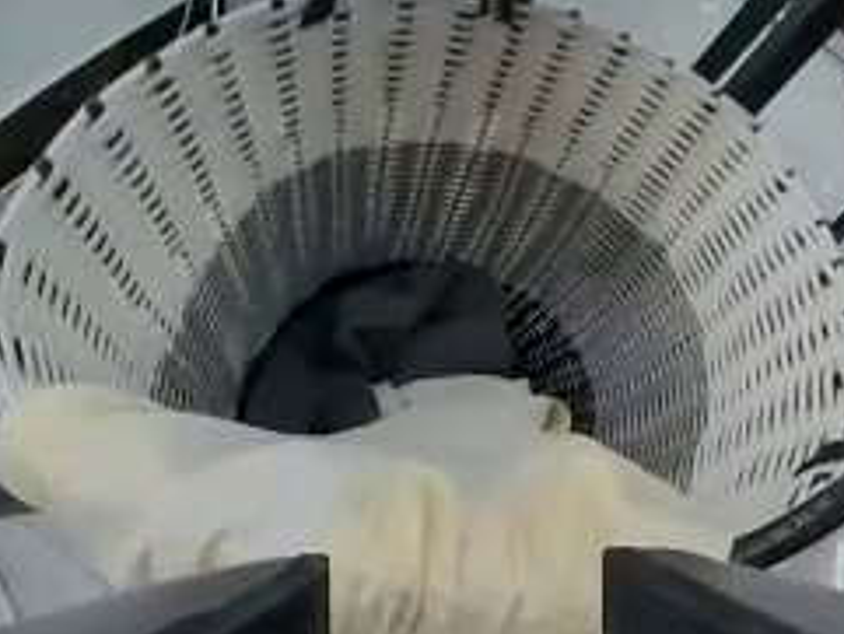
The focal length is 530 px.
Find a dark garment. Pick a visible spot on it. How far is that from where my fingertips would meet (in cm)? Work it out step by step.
Where the fingertips would meet: pixel (508, 546), depth ≈ 11.0 cm
Dark garment: pixel (383, 327), depth ≈ 52.1 cm
Ahead = object depth − fingertip depth = 52.1 − 11.0 = 41.1 cm
Right of the fingertips ≈ -9.6 cm
Down from the fingertips ≈ -3.0 cm
Straight-line distance = √(ahead² + right² + down²) = √(41.1² + (-9.6)² + (-3.0)²) = 42.3 cm
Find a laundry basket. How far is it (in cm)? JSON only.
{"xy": [327, 134], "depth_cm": 36.8}
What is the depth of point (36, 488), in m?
0.12
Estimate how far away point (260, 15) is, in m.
0.26
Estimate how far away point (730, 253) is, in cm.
39.2
